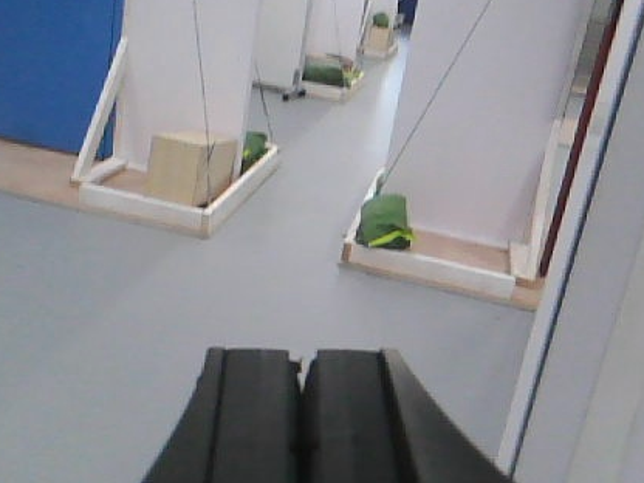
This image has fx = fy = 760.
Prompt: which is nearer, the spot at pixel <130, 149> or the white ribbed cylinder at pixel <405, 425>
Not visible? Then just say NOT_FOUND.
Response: NOT_FOUND

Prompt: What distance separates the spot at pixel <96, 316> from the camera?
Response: About 2.16 m from the camera.

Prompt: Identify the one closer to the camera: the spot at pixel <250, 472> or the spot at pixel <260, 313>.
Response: Closer: the spot at pixel <250, 472>

